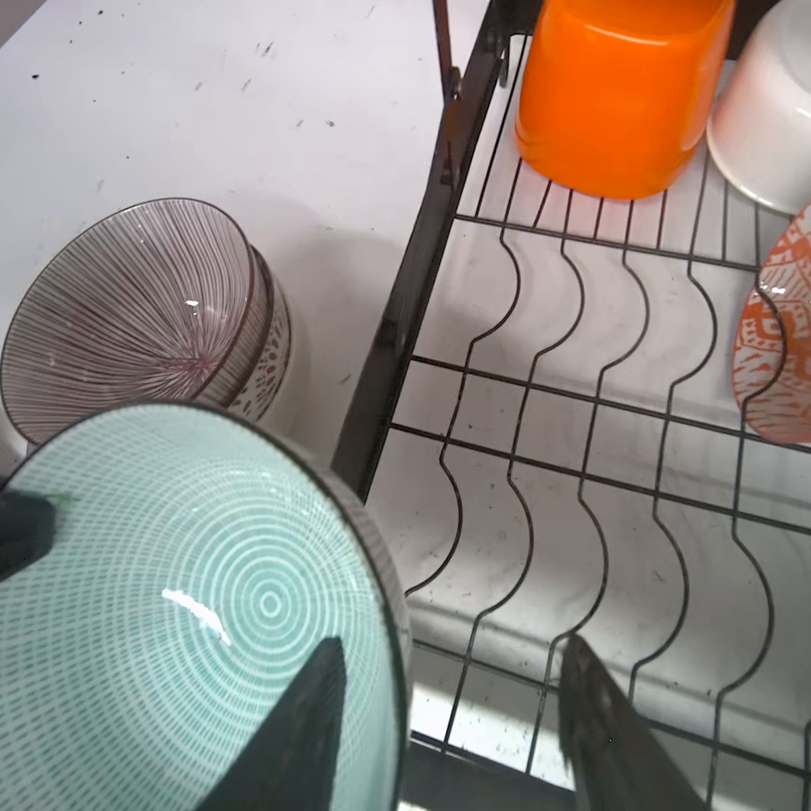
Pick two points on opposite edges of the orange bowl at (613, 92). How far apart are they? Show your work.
True span ≈ 9.8 cm
Opposite edges: (526, 67), (711, 108)
Span in the image = √((711 − 526)² + (108 − 67)²) = 189 px
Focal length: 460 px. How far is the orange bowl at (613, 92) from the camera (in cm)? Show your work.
Distance = focal length × true span ÷ span in the image = 460 × 9.8 ÷ 189 = 23.9 cm
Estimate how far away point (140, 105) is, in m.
0.36
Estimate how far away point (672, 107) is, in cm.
22.5
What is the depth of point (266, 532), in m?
0.14
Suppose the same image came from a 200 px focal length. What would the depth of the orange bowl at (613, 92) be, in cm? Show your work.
Distance = focal length × true span ÷ span in the image = 200 × 9.8 ÷ 189 = 10.4 cm
